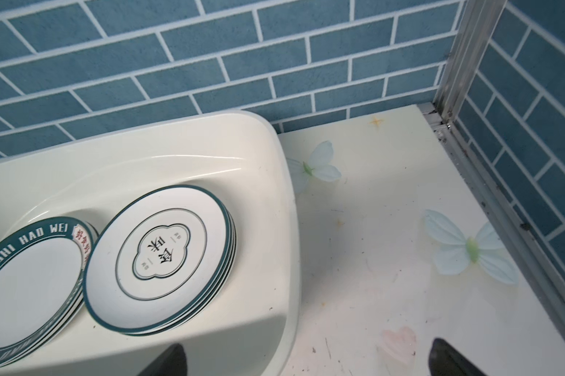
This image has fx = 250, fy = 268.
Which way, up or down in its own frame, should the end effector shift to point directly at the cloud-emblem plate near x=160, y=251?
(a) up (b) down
b
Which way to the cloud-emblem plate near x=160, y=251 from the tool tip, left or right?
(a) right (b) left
b
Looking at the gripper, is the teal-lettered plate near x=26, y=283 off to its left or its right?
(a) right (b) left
b
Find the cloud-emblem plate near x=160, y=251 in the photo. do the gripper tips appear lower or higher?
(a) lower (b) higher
a
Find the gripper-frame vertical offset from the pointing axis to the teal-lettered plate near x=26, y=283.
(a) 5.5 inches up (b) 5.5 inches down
b
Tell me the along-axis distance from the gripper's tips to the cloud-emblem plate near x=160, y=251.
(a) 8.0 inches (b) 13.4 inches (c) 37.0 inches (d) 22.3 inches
a
